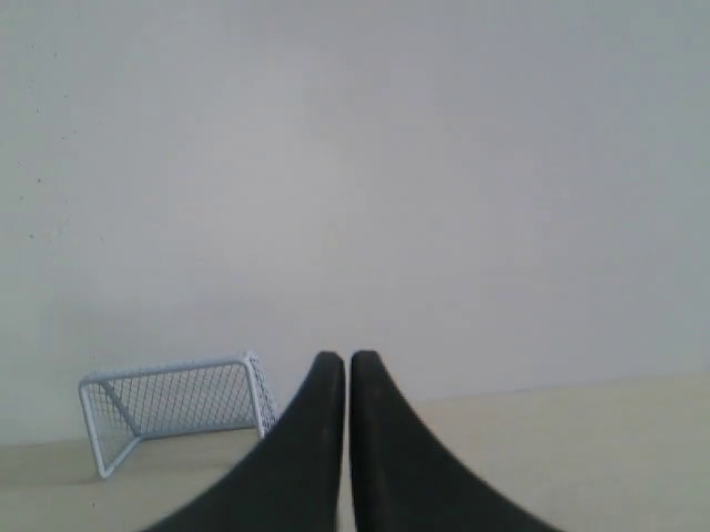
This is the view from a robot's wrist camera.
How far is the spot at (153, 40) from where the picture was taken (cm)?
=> 62.3 cm
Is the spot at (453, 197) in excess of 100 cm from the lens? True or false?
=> false
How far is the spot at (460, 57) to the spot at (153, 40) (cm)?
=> 34.6 cm
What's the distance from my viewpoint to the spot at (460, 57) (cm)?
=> 60.6 cm
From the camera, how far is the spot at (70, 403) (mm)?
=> 737 mm
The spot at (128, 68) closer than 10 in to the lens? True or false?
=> false
